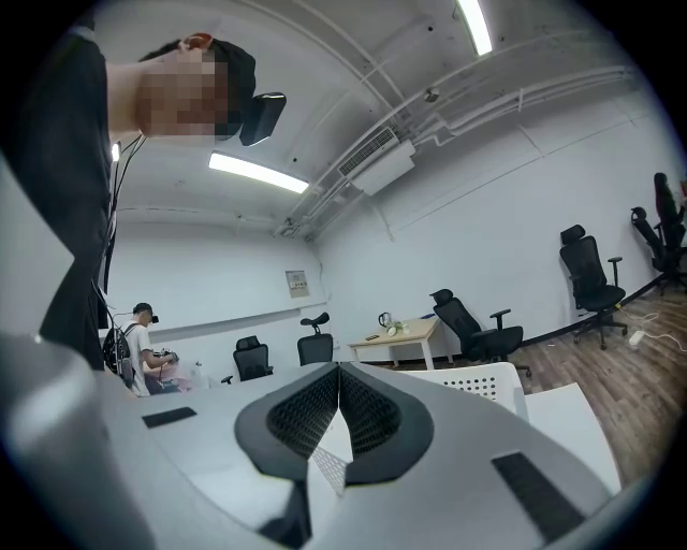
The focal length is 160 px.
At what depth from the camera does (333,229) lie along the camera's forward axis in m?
3.40

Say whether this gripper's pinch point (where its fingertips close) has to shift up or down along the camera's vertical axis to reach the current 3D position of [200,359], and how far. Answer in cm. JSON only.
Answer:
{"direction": "down", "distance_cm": 101.1}

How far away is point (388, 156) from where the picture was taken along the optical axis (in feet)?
5.73

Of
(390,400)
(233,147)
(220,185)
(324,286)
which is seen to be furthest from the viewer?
(324,286)

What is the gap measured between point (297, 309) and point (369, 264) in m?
1.63

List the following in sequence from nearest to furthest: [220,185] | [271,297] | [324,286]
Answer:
[220,185]
[271,297]
[324,286]

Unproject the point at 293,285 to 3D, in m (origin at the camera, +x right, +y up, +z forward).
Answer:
(-0.923, -0.044, 3.178)

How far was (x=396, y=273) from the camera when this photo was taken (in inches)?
98.66

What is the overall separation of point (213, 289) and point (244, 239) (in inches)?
43.24

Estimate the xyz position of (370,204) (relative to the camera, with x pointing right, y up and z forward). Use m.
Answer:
(0.542, 1.373, 2.666)

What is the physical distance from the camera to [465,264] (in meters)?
1.82

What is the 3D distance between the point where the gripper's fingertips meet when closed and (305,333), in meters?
3.20

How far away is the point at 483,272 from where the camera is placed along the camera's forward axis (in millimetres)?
1671

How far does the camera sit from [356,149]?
1.78 metres

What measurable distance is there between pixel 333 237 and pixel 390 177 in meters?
1.67

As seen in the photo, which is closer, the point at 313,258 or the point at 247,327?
the point at 247,327

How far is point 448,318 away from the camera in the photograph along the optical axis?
1.49 metres

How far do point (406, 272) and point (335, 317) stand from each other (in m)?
1.81

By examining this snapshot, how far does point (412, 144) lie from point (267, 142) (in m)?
1.88

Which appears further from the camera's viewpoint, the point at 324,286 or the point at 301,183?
the point at 324,286

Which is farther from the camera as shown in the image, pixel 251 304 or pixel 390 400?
pixel 251 304

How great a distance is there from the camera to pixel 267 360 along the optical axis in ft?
6.69

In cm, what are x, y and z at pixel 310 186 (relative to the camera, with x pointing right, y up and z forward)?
(-45.8, 151.8, 232.1)

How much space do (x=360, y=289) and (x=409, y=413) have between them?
297.0 centimetres

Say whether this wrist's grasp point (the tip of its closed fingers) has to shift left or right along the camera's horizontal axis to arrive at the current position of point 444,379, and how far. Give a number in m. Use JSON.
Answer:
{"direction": "right", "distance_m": 0.224}

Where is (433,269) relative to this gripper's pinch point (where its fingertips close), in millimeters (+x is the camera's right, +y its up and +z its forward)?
(1326, 250, 2013)

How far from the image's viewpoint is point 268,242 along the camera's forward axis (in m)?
3.06
